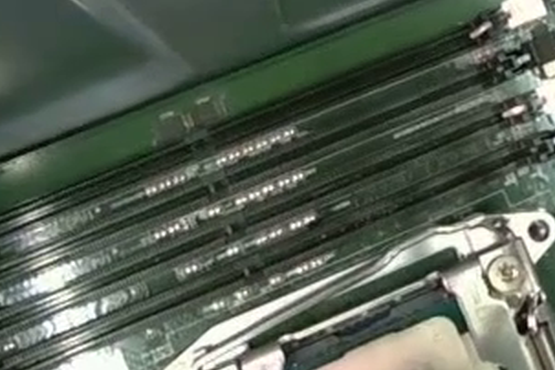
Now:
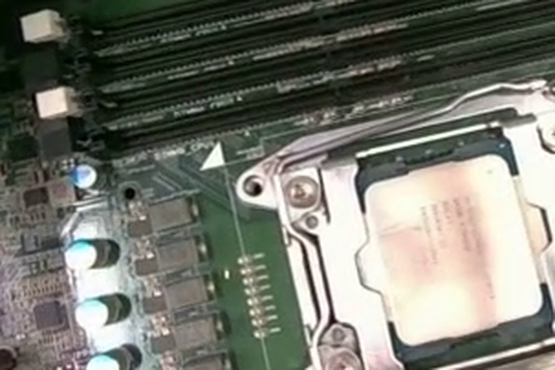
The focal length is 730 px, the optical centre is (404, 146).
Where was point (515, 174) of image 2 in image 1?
[464, 332]
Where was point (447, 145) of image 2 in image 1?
[383, 307]
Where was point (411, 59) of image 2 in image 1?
[326, 210]
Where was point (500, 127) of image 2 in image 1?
[440, 278]
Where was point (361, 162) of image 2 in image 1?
[287, 348]
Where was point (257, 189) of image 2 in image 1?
out of view
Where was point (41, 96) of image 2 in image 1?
out of view
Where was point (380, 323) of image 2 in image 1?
out of view
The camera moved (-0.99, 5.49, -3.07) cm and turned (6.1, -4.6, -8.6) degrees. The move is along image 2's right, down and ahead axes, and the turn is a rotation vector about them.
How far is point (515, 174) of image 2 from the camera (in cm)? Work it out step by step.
Match in image 1: (464, 332)
Lens distortion: small
Corrected for the turn = (464, 332) rotated by (-6.1, 4.6, 8.6) degrees = (491, 431)
Shift in y = 431 - 174 = 257 px
Pixels from centre = 431 - 146 = 285 px
Depth = (focal length × move down - pixels from centre × move ahead) / shift = (730 × 5.49 - 285 × (-3.07)) / 257 = (4007.7 - (-874.95)) / 257 = 4882.65 / 257 = 19.0 cm
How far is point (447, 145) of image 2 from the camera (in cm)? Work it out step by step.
Match in image 1: (383, 307)
Lens distortion: small
Corrected for the turn = (383, 307) rotated by (-6.1, 4.6, 8.6) degrees = (411, 390)
Shift in y = 390 - 145 = 245 px
Pixels from centre = 390 - 146 = 244 px
Depth = (focal length × move down - pixels from centre × move ahead) / shift = (730 × 5.49 - 244 × (-3.07)) / 245 = (4007.7 - (-749.08)) / 245 = 4756.78 / 245 = 19.4 cm
